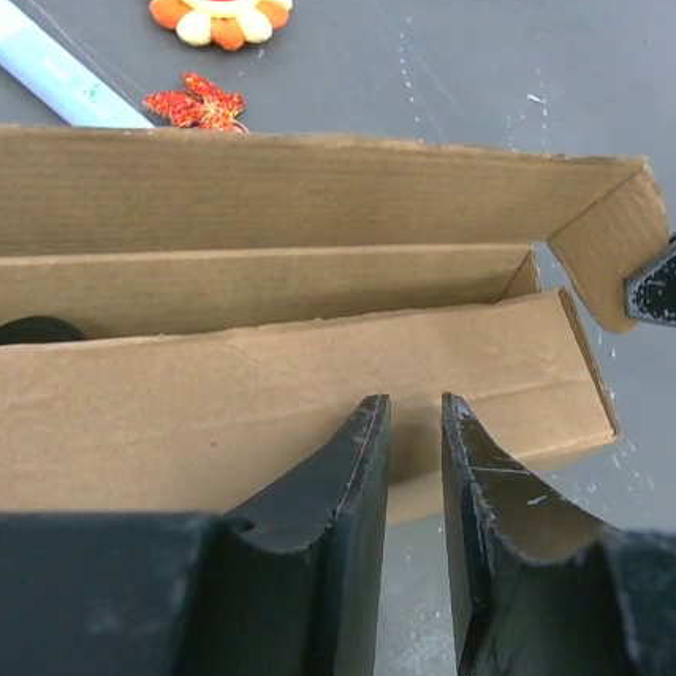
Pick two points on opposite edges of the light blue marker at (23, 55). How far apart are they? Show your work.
True size ≈ 2.2 cm
Opposite edges: (9, 72), (44, 32)
Size in the image = √((44 - 9)² + (72 - 32)²) = 53 px
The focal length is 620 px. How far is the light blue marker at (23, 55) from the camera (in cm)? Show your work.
Distance from the camera = focal length · true size / size in the image = 620 · 2.2 / 53 = 25.7 cm
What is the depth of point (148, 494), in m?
0.126
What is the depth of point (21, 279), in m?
0.125
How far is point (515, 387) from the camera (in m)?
0.169
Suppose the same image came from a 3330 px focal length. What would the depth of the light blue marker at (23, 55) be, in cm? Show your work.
Distance from the camera = focal length · true size / size in the image = 3330 · 2.2 / 53 = 138.2 cm
